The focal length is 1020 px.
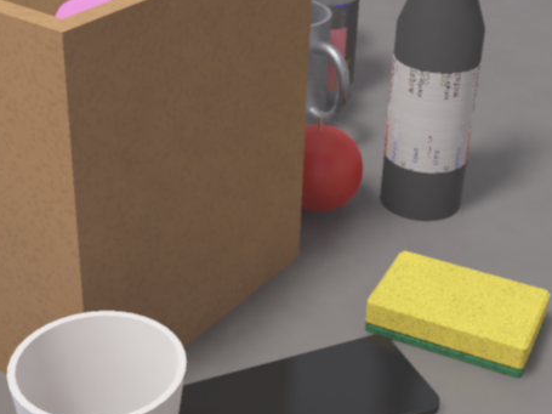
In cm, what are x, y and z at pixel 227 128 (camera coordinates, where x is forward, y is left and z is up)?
(56.6, 2.7, 4.4)

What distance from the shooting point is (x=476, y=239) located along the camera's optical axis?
0.715 m

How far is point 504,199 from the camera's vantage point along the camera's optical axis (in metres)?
0.764

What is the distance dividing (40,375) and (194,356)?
0.138 m

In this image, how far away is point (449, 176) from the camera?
0.719 metres

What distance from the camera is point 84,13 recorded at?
1.490 ft

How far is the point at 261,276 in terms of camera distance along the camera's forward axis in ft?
2.149

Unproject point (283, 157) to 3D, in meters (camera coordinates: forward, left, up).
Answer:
(0.629, -0.005, 0.031)

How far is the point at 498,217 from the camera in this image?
741 millimetres

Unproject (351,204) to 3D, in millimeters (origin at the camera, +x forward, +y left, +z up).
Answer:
(751, -55, 2)

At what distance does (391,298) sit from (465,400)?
7.6cm

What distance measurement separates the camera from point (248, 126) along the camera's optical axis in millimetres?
584

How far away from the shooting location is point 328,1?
0.843 metres

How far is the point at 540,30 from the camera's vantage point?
1073 millimetres
